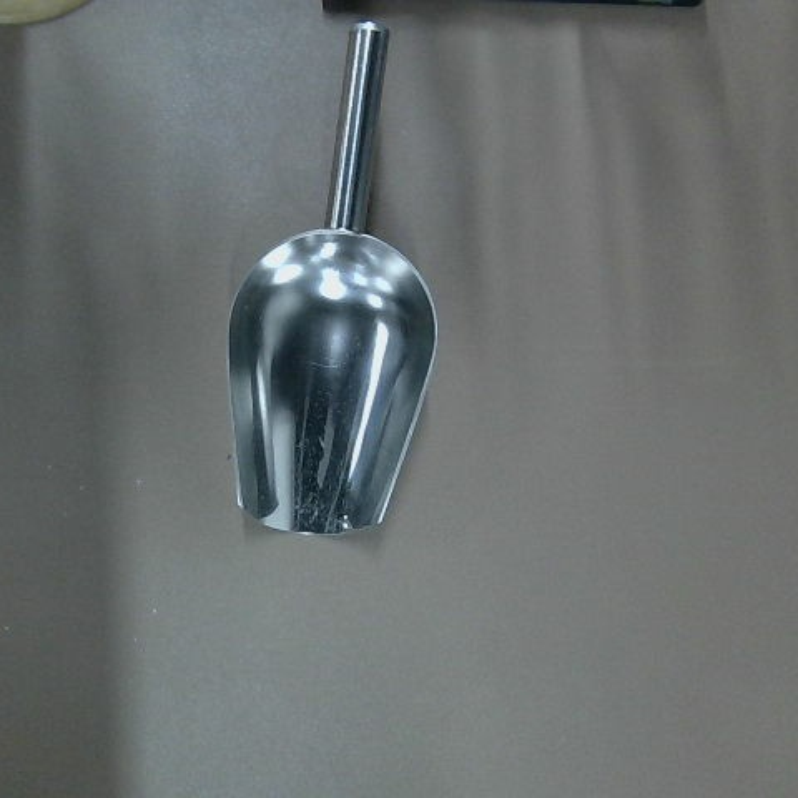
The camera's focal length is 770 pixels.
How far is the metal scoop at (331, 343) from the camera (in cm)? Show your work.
Real span ≈ 23.3 cm
Endpoints: (320, 533), (351, 34)
Span in the image = √((351 - 320)² + (533 - 34)²) = 500 px
Distance = focal length × real span / span in the image = 770 × 23.3 / 500 = 35.9 cm
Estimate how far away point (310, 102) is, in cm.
39.8
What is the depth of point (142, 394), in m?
0.382
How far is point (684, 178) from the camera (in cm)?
41.5
